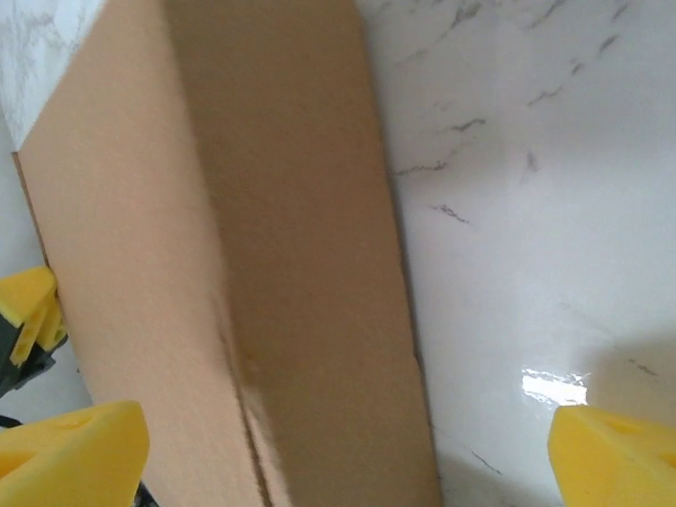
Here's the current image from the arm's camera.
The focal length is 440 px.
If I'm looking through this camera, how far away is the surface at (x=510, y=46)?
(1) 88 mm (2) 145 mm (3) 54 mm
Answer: (1) 88 mm
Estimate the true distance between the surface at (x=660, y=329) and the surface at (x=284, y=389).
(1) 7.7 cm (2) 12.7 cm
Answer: (1) 7.7 cm
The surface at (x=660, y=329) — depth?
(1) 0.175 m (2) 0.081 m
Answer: (2) 0.081 m
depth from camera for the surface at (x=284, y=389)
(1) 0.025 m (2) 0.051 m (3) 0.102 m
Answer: (3) 0.102 m
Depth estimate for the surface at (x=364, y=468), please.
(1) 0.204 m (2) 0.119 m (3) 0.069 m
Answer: (2) 0.119 m
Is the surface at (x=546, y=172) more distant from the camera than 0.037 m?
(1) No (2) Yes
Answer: (2) Yes
